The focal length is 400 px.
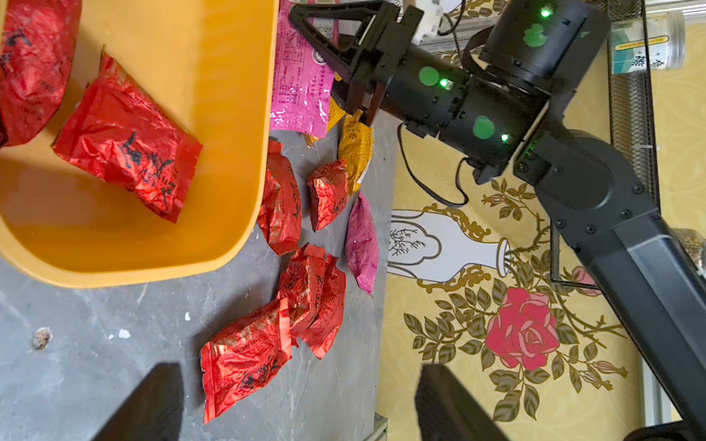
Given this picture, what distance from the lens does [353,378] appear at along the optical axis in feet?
2.135

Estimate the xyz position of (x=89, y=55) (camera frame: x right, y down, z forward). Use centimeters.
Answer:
(-14.6, -8.5, 19.2)

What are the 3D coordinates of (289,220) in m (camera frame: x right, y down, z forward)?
(-0.060, -0.001, 0.364)

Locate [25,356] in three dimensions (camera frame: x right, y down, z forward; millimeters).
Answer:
(-162, 63, 185)

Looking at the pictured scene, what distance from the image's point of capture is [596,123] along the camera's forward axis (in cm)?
77.1

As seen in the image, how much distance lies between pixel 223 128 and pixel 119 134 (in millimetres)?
88

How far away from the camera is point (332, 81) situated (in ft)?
1.086

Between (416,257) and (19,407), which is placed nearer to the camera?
(19,407)

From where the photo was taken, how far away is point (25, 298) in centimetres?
18.1

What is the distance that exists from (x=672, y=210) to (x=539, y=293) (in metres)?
0.237

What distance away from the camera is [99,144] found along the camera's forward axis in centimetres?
17.1

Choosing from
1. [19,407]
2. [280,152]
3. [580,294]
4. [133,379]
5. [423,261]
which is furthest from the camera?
[423,261]

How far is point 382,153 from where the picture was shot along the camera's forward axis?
735mm

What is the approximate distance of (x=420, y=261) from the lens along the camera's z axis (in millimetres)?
855

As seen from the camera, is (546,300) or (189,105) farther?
(546,300)

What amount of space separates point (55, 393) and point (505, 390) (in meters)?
0.737

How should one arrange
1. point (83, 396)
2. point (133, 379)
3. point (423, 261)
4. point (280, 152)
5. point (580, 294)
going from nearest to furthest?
point (83, 396) < point (133, 379) < point (280, 152) < point (580, 294) < point (423, 261)

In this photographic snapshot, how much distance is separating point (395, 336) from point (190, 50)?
2.305ft

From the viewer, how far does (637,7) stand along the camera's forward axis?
2.259 feet

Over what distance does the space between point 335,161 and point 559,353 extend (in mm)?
514

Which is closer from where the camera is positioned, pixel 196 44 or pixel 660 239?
pixel 196 44

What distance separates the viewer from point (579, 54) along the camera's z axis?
0.979 feet

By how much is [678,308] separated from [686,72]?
63.0 cm
